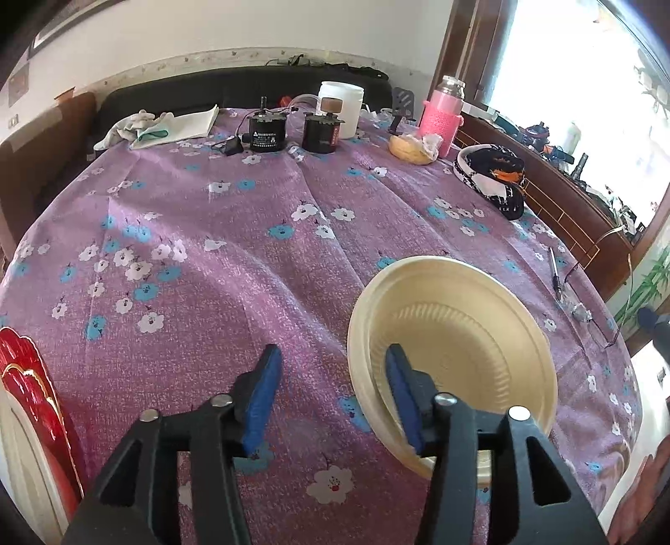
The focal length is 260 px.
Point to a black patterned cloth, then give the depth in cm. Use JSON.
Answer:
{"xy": [494, 176], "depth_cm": 37.8}

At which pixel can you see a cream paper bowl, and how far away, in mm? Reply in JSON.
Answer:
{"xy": [461, 348], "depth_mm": 167}

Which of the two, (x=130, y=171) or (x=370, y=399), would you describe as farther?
(x=130, y=171)

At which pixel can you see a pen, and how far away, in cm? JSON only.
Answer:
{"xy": [555, 272], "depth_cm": 28.1}

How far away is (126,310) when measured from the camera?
14.9 centimetres

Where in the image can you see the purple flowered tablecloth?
[251,251]

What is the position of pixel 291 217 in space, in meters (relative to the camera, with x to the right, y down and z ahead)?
(-0.041, -0.063, 0.242)

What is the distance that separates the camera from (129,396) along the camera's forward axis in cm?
11.1

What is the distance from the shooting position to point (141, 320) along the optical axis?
0.483ft

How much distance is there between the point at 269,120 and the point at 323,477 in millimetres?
414

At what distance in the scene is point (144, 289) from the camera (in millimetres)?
164

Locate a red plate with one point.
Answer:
[29, 385]

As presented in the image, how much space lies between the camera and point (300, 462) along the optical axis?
113 mm

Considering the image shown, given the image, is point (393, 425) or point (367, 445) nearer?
point (393, 425)

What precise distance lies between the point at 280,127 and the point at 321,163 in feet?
0.310

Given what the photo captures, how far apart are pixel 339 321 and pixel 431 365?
0.071 metres

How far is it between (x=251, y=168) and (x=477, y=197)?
0.359m

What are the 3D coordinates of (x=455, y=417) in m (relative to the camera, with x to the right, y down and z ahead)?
(0.037, 0.041, 0.064)

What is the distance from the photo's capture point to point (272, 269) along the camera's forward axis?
0.195 metres

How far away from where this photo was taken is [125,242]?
0.190m

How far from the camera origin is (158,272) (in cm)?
17.7

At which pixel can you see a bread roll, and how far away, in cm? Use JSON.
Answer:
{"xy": [413, 149], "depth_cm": 40.3}

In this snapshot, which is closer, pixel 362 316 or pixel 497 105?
pixel 362 316
